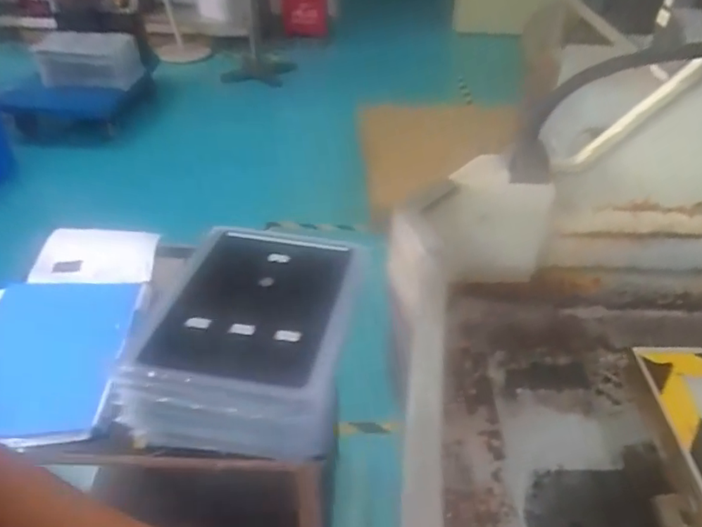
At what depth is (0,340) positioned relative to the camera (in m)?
0.977

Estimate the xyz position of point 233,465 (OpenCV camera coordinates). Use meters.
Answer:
(-0.165, 0.285, 0.793)

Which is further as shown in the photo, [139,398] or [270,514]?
[270,514]

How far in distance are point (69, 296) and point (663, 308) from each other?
110.4 cm

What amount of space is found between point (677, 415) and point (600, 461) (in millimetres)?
216

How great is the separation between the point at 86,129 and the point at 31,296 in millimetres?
1877

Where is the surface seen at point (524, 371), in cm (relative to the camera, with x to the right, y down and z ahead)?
(31.2, 19.3, 96.7)

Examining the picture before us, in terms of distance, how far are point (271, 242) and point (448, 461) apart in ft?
1.432

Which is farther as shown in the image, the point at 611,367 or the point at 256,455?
the point at 611,367

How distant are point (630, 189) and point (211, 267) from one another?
0.686 metres

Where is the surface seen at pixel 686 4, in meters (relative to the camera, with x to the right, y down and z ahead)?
(1.317, -1.017, 2.080)

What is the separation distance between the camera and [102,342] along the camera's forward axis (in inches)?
37.81

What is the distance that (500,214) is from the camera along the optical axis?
81.7cm

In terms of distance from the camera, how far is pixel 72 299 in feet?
3.262

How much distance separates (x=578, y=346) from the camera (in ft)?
3.261

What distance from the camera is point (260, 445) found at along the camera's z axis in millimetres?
732

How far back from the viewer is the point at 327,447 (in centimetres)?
71.4

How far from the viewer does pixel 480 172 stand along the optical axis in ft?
2.577

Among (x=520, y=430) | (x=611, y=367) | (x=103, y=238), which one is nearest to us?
(x=520, y=430)

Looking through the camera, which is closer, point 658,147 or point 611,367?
point 658,147

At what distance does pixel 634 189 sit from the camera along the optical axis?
85.8 cm

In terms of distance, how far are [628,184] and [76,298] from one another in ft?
3.107

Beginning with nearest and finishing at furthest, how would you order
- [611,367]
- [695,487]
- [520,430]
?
[695,487]
[520,430]
[611,367]
